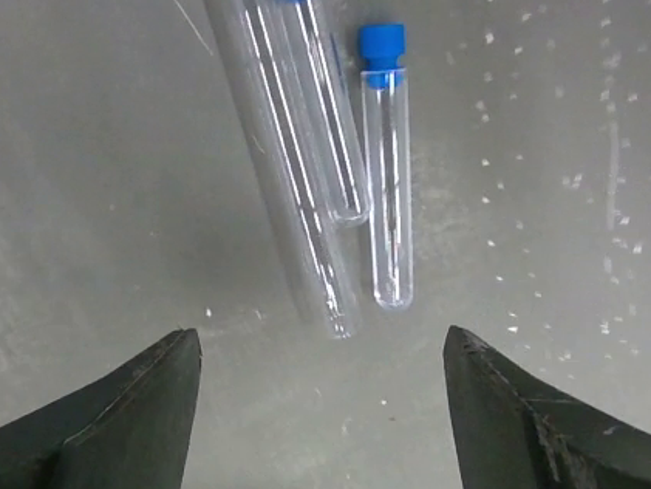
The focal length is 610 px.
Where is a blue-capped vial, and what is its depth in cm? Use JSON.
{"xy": [381, 41], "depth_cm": 16.8}
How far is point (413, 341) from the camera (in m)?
0.213
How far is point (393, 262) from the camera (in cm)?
20.1
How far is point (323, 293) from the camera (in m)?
0.199
